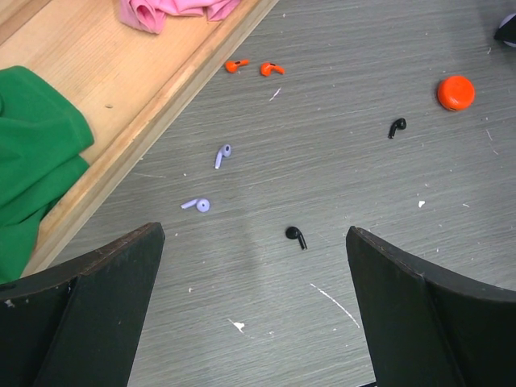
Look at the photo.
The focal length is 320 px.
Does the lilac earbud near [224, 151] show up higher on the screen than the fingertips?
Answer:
yes
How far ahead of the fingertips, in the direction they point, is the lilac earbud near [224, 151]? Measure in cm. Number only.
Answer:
20.5
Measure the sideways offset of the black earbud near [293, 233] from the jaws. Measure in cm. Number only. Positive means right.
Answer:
4.4
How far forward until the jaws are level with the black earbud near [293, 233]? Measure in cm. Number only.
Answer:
12.4
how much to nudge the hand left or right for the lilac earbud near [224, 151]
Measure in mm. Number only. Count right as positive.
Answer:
-40
